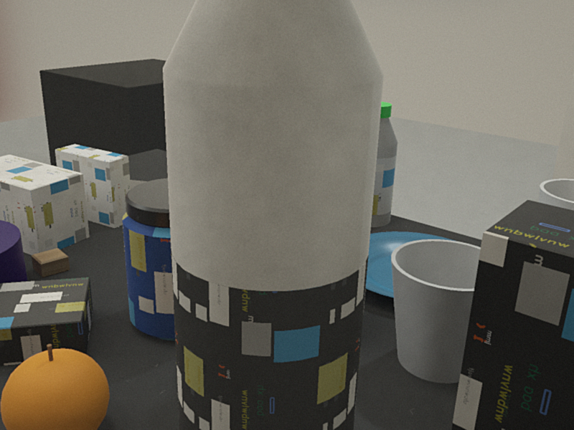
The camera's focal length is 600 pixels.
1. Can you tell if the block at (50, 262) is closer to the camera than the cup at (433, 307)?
Nope
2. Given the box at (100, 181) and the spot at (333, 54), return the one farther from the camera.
box at (100, 181)
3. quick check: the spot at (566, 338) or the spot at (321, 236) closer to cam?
spot at (321, 236)
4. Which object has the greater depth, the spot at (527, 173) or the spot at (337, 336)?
spot at (527, 173)
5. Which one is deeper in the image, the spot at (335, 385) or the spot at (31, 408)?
spot at (31, 408)
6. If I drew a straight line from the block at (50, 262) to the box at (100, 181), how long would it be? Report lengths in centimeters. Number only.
13.1
